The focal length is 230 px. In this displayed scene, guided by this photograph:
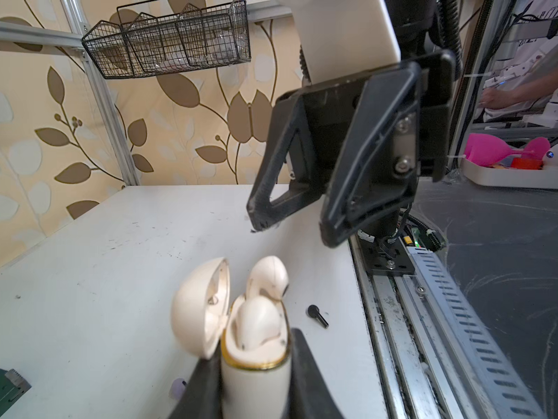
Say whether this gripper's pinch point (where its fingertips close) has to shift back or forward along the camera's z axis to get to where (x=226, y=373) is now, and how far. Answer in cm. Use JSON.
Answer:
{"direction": "back", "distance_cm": 3.0}

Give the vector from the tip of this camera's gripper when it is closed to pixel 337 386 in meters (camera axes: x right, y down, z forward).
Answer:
(0.068, 0.121, 0.153)

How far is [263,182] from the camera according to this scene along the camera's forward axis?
12.3cm

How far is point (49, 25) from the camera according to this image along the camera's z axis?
21.36 inches

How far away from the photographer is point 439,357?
0.890 feet

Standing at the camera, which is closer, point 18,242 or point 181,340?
point 181,340

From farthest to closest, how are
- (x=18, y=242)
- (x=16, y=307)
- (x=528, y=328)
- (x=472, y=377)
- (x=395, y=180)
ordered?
(x=18, y=242)
(x=16, y=307)
(x=528, y=328)
(x=472, y=377)
(x=395, y=180)

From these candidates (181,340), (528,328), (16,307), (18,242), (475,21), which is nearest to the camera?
(181,340)

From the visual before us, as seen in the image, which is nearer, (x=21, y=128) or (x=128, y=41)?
(x=21, y=128)

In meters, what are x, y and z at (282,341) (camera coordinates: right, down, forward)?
(0.001, 0.039, 0.075)

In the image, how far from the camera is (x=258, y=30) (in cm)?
59.0

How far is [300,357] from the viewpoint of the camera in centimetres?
7.2

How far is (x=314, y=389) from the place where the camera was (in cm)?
6.0

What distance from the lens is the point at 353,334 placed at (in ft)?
0.970

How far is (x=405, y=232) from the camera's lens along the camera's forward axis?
459mm

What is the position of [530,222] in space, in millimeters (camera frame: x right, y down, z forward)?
(448, 22, 466)

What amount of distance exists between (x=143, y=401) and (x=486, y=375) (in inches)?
13.80

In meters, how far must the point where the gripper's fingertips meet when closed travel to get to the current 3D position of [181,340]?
0.033

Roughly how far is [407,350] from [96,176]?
849 mm

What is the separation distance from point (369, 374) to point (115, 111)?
0.907 m

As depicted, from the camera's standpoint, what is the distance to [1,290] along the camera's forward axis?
14.67 inches

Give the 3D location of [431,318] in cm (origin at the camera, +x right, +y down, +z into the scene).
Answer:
(18.7, 12.6, 31.0)

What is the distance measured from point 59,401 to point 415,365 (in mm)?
386

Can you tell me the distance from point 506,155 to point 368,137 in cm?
75.7

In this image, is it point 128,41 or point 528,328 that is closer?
point 528,328

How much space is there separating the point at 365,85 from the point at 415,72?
0.080ft

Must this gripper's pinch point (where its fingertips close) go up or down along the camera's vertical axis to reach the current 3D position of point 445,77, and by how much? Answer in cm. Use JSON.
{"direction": "up", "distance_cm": 11.4}
